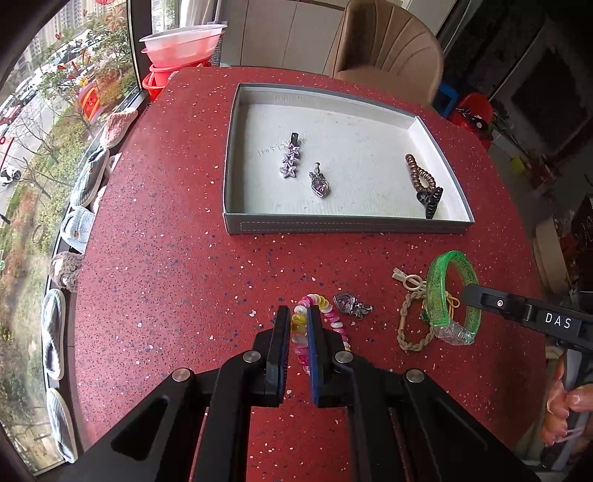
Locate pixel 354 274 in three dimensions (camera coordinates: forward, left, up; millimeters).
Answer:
(207, -51, -20)

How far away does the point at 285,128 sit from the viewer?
0.257m

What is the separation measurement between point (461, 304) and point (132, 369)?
0.348 metres

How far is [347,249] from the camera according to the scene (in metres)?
0.215

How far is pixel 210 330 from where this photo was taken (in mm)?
163

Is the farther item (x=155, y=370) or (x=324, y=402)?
(x=155, y=370)

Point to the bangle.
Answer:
(450, 293)

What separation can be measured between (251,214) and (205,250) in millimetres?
55

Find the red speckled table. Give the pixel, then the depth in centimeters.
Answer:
(167, 241), 18.0 centimeters

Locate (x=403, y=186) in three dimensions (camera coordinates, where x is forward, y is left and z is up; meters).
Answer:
(0.264, -0.134, 0.086)

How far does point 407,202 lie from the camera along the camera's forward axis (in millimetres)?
254

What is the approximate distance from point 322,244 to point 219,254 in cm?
9.3

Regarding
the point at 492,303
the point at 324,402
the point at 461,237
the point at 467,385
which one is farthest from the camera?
the point at 461,237

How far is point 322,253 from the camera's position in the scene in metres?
0.208

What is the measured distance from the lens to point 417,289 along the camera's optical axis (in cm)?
21.1

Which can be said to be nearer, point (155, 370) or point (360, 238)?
point (155, 370)

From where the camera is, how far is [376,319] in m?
0.195

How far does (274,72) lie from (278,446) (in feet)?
1.754

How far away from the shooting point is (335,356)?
78 mm
